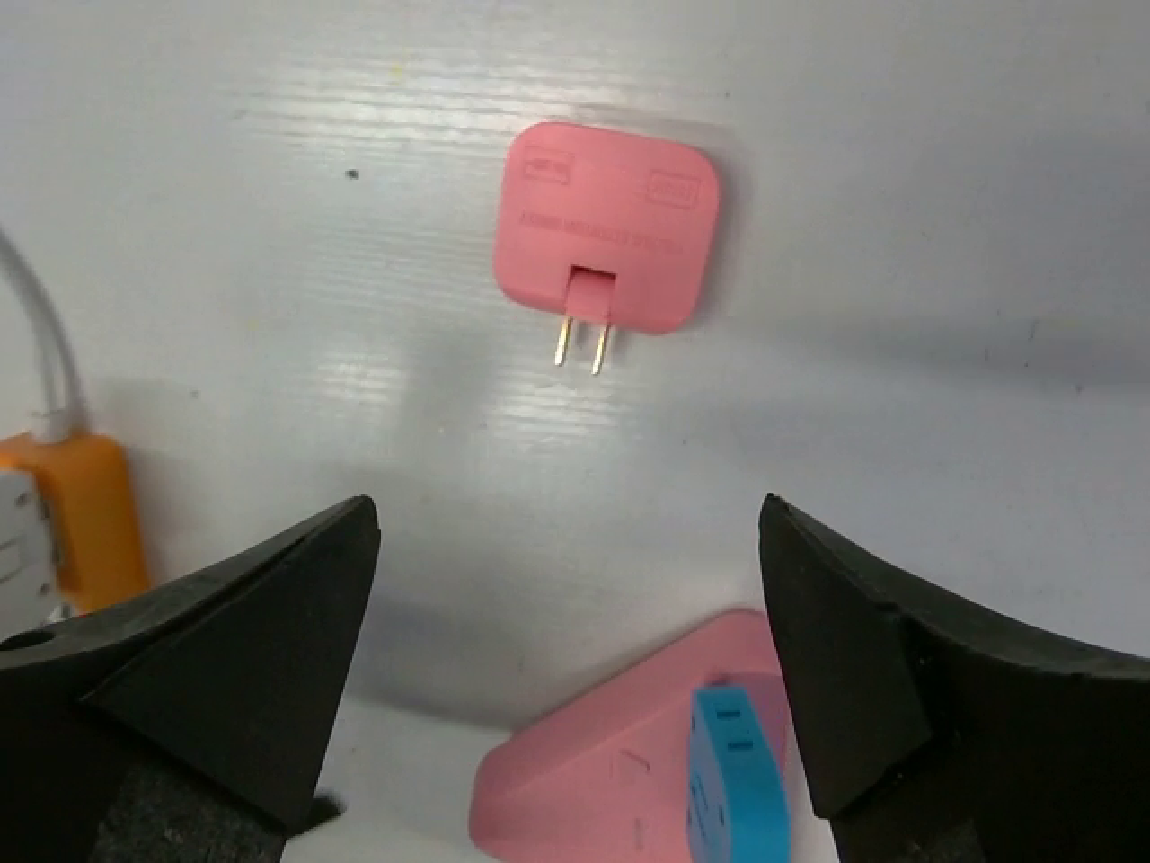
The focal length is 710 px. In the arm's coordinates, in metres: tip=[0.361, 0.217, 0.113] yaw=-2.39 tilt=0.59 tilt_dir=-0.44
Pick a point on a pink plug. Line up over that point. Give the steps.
Pink plug: at (608, 214)
Spot straight below the gripper: (646, 389)
Gap right in the image ~ -0.010 m
Gap up in the image ~ 0.058 m
Image right, in the arm's axes = (cos(yaw), sin(yaw)) = (cos(-2.39), sin(-2.39)) = (-0.731, -0.683)
Image up, in the arm's axes = (-sin(yaw), cos(yaw)) = (0.683, -0.731)
Move = gap right * image right + gap up * image up = -0.010 * (-0.731, -0.683) + 0.058 * (0.683, -0.731) = (0.047, -0.036) m
New position = tip + move = (0.361, 0.217) + (0.047, -0.036) = (0.408, 0.181) m
Distance to move = sqrt(0.047**2 + (-0.036)**2) = 0.059 m
Lined up before the move (within 0.02 m)? 0.059 >= 0.02, so no
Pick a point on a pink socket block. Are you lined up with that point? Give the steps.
Pink socket block: at (584, 786)
Spot straight below the gripper: (646, 389)
Gap right in the image ~ -0.012 m
Gap up in the image ~ -0.138 m
Image right, in the arm's axes = (cos(yaw), sin(yaw)) = (cos(-2.39), sin(-2.39)) = (-0.731, -0.683)
Image up, in the arm's axes = (-sin(yaw), cos(yaw)) = (0.683, -0.731)
Move = gap right * image right + gap up * image up = -0.012 * (-0.731, -0.683) + (-0.138) * (0.683, -0.731) = (-0.085, 0.109) m
New position = tip + move = (0.361, 0.217) + (-0.085, 0.109) = (0.276, 0.326) m
Distance to move = sqrt((-0.085)**2 + 0.109**2) = 0.138 m
Lined up (within 0.02 m)? 0.138 >= 0.02, so no
